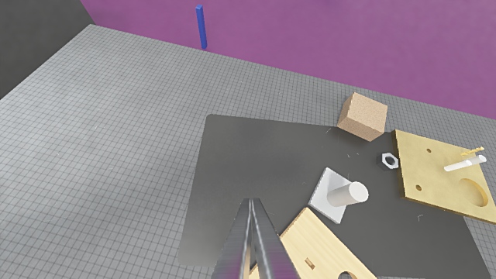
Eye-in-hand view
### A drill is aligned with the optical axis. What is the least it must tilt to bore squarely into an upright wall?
62 deg

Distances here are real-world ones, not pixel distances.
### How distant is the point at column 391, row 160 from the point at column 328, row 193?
136 mm

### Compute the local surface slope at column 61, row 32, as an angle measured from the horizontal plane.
90 deg

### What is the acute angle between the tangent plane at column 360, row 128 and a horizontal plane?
89 deg

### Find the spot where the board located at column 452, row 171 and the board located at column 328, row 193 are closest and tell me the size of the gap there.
78 mm

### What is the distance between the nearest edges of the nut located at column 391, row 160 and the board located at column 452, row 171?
7 mm

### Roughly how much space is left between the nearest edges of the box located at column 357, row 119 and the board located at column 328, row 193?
91 mm

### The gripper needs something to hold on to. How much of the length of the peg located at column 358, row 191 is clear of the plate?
54 mm

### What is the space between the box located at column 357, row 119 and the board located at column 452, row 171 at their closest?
34 mm

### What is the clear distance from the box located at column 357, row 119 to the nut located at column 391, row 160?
29 mm

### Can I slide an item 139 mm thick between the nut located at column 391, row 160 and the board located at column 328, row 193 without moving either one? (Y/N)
N

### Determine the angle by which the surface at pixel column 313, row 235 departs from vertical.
90 deg

